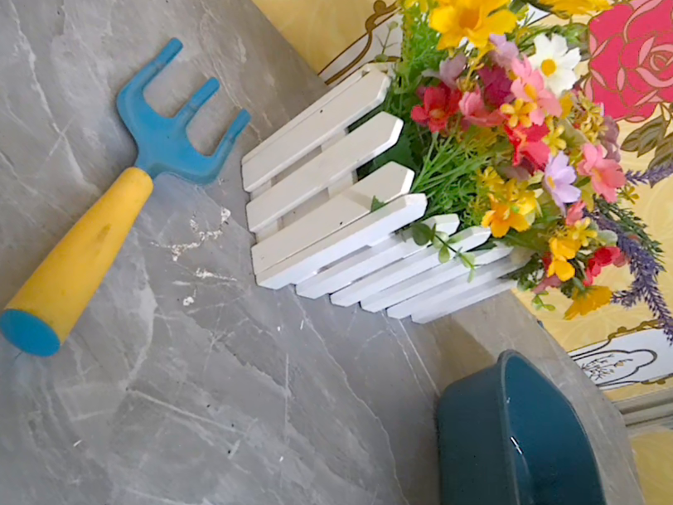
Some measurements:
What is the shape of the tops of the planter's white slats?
Pointed, like fence pickets.

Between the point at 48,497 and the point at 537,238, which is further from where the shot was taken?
the point at 537,238

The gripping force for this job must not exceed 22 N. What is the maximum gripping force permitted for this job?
The maximum permitted gripping force is 22 N.

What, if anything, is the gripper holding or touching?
No gripper is visible in the photo, and nothing is seen being held.

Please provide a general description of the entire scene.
The photo shows a grey, marble-patterned surface holding a toy-like garden fork, a white picket-fence planter filled with colourful flowers, and a blue container. A yellow decorated background with floral designs is visible behind them. The view is tilted.

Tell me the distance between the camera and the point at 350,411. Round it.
approx. 37cm

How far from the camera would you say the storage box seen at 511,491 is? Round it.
approx. 36cm

